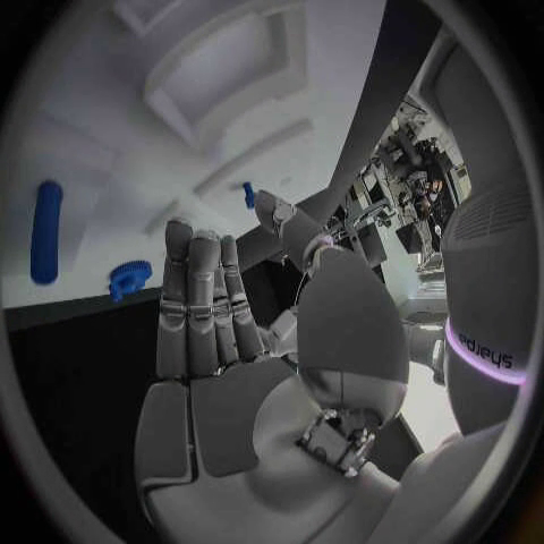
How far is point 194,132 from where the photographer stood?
0.07 metres

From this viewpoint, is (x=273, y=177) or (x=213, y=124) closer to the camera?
(x=213, y=124)

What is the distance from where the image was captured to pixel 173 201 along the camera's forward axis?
0.11 metres

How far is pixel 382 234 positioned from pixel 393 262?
582 millimetres

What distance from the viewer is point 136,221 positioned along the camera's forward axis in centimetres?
10.1

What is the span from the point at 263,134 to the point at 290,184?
9.0cm

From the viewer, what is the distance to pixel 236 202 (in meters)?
0.16

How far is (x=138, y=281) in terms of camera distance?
0.538ft

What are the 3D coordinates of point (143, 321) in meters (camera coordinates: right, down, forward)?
(-0.601, 0.198, 0.569)

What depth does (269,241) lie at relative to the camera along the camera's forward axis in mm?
441

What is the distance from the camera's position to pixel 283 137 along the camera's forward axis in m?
0.10

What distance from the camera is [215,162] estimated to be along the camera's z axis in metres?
0.10

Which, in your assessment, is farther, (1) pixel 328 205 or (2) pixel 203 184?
(1) pixel 328 205

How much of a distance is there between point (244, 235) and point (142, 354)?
645 millimetres

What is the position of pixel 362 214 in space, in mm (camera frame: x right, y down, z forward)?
(788, -372, 1088)

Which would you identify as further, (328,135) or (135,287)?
(135,287)

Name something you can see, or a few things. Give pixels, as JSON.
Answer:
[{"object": "blue bar", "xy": [45, 232]}]

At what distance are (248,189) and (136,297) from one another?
347 millimetres
